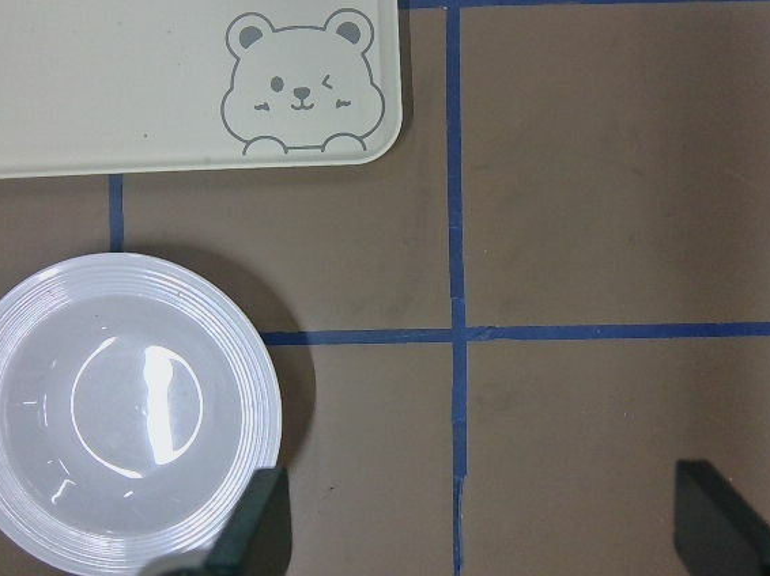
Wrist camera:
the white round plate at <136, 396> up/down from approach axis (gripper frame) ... 3 inches down
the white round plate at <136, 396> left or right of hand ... left
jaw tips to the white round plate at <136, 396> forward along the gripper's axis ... 11 inches
